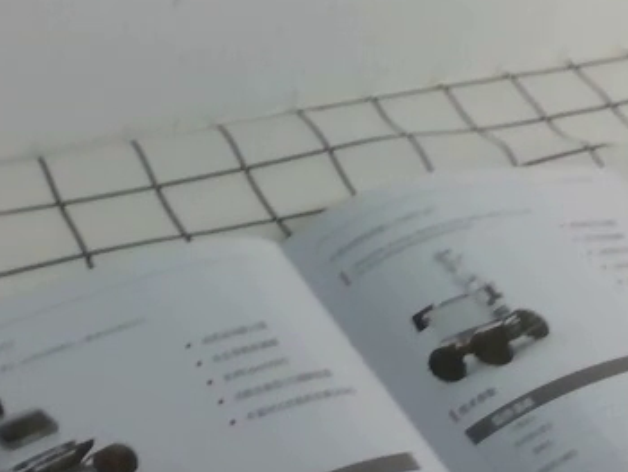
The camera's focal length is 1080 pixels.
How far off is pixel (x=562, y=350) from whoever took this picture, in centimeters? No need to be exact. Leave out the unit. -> 48
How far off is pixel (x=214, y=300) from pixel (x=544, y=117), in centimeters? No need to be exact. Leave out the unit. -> 29
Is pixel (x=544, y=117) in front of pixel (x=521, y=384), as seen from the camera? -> No.
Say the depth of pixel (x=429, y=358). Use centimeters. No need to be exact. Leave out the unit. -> 48
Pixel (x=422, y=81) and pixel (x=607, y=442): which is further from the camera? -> pixel (x=422, y=81)
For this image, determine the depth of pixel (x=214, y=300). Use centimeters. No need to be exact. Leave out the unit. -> 49
